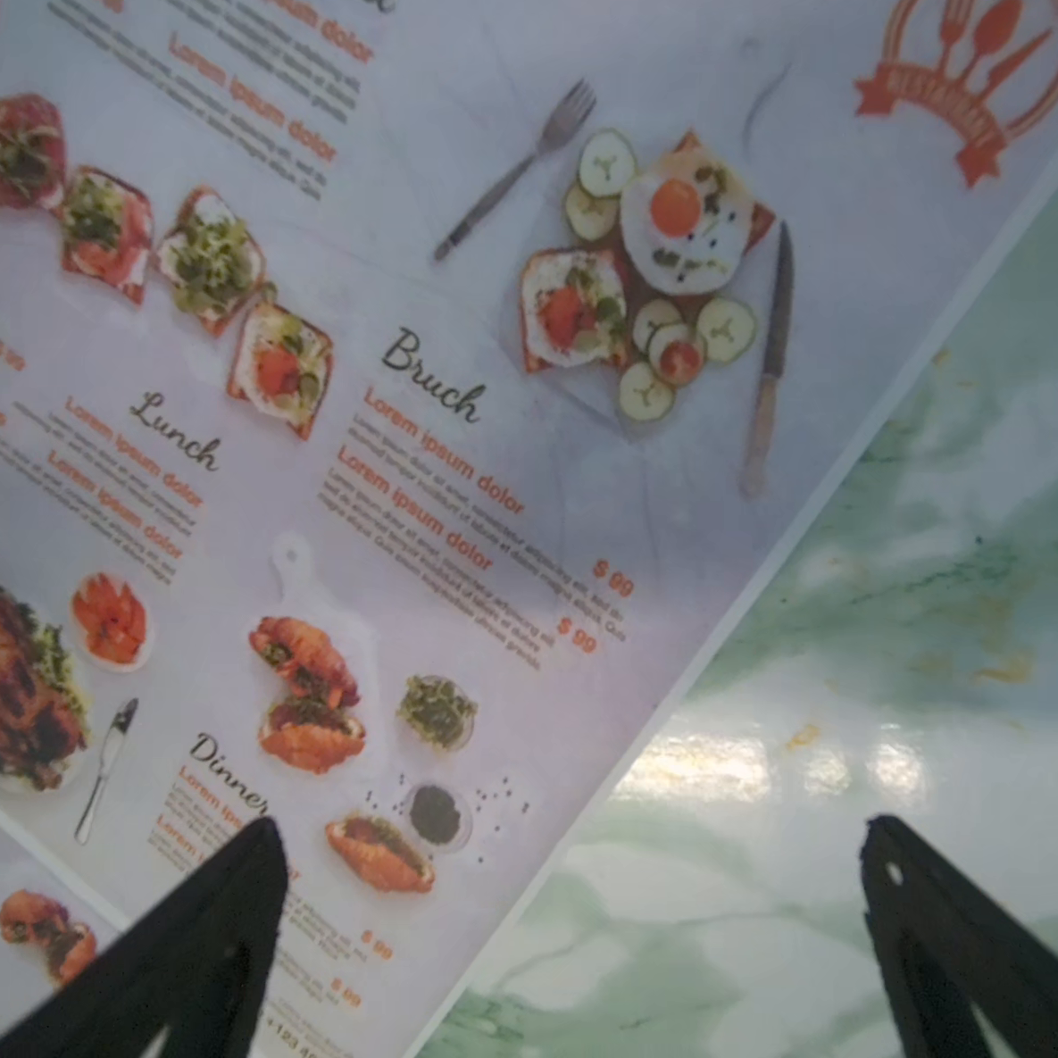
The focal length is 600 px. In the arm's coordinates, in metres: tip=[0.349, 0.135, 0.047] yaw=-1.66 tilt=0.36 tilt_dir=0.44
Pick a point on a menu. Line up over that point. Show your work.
Menu: at (348, 457)
Where the gripper would land: (592, 733)
Gap right in the picture ~ -0.054 m
Gap up in the picture ~ 0.055 m
Picture right, in the arm's axes = (cos(yaw), sin(yaw)) = (cos(-1.66), sin(-1.66)) = (-0.089, -0.996)
Picture up, in the arm's axes = (-sin(yaw), cos(yaw)) = (0.996, -0.089)
Move = gap right * picture right + gap up * picture up = -0.054 * (-0.089, -0.996) + 0.055 * (0.996, -0.089) = (0.060, 0.049) m
Target = tip + move = (0.349, 0.135) + (0.060, 0.049) = (0.409, 0.184) m
Length of the move = sqrt(0.060**2 + 0.049**2) = 0.077 m
Lined up to begin with (within 0.02 m)? 0.077 >= 0.02, so no
